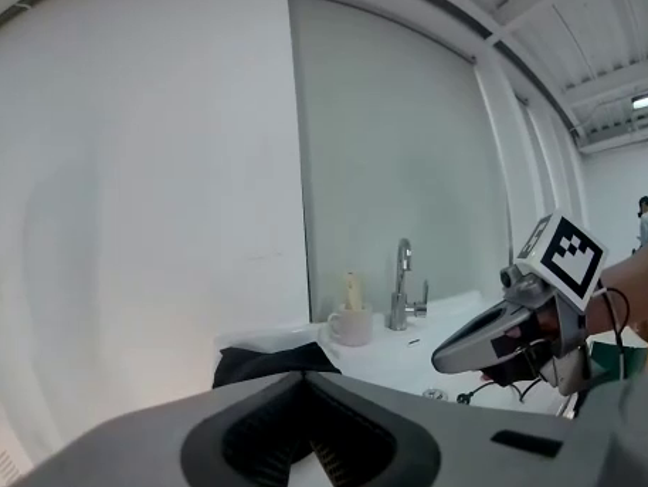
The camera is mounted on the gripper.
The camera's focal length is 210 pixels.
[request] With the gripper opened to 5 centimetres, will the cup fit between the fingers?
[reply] nope
